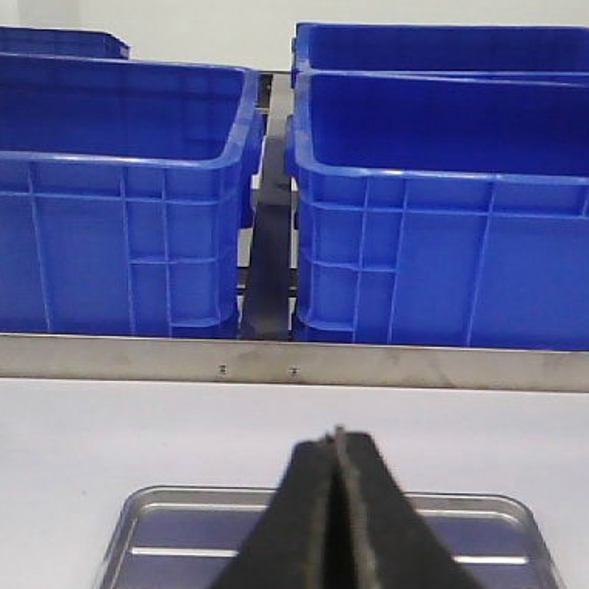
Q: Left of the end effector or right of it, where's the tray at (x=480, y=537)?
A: Right
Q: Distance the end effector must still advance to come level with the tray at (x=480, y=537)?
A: 26 cm
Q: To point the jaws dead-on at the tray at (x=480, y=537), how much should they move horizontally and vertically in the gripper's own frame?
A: Right 9 cm and down 22 cm
